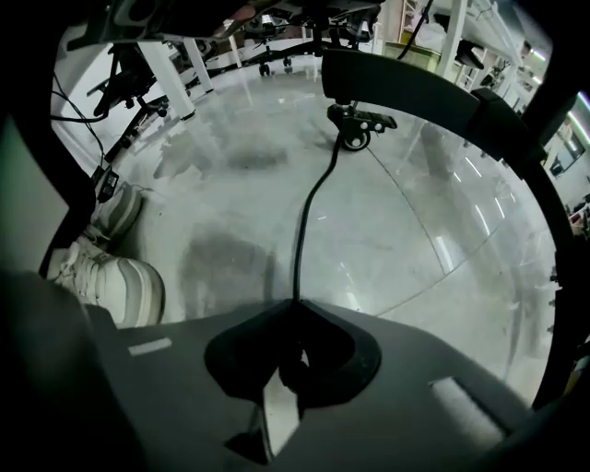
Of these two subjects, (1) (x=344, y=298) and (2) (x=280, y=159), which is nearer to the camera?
(1) (x=344, y=298)

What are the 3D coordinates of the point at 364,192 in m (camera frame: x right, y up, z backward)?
(0.068, 0.042, -0.130)

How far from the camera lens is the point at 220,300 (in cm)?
10.3

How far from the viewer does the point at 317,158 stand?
154 mm

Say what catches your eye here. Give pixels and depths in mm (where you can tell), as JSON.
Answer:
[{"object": "cable", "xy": [300, 241]}, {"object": "stand caster", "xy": [355, 128], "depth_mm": 122}]

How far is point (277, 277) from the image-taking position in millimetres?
108

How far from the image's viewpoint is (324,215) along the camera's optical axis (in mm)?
125

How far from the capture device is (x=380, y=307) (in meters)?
0.092

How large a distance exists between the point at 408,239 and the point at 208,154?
11.63 inches

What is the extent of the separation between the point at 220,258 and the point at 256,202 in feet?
0.214

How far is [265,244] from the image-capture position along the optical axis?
0.389 ft

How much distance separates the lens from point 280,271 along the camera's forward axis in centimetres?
10.9

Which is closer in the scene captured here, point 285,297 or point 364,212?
point 285,297

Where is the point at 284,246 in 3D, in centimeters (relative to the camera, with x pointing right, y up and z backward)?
(-1.2, -1.1, -11.7)

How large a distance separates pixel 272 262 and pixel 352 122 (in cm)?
16.1

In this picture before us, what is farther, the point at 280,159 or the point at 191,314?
the point at 280,159

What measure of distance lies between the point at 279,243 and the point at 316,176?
83 millimetres

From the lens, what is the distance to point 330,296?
9.9cm
